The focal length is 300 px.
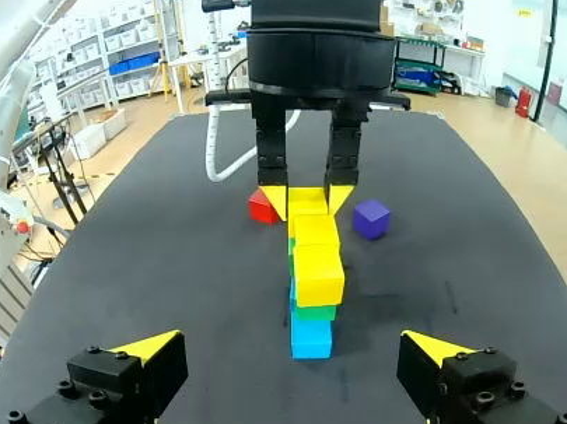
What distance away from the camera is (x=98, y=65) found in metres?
3.562

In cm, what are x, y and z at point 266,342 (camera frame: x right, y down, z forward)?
(-1.5, 11.0, 23.4)

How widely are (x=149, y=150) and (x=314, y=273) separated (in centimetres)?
50.8

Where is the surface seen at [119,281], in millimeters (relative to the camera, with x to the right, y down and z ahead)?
(-186, 75, 292)

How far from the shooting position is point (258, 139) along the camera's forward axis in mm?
204

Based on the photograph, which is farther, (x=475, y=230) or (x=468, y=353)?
(x=475, y=230)

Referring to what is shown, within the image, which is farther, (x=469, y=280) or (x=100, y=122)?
(x=100, y=122)

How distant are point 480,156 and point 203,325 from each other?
2.570 m

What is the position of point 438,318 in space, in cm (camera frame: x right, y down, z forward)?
(14.3, 9.7, 23.4)

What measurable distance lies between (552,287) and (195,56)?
2487 millimetres

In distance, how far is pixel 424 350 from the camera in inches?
3.03

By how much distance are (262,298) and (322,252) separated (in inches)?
4.15

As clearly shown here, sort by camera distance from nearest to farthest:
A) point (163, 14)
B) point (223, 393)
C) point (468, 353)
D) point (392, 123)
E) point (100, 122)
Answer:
point (468, 353), point (223, 393), point (392, 123), point (100, 122), point (163, 14)

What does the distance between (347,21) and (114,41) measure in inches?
190.53

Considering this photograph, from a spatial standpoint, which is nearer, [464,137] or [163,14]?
[464,137]

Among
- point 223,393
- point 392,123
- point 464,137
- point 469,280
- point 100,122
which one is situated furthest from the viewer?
point 100,122

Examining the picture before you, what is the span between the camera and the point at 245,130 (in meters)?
0.586

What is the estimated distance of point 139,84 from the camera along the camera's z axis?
392.1 cm

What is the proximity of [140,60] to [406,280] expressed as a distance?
4.635 m

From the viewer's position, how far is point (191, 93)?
3.807 meters

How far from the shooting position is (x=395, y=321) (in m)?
0.239

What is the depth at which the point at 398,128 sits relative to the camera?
574 millimetres

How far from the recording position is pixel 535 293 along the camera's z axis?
0.769ft
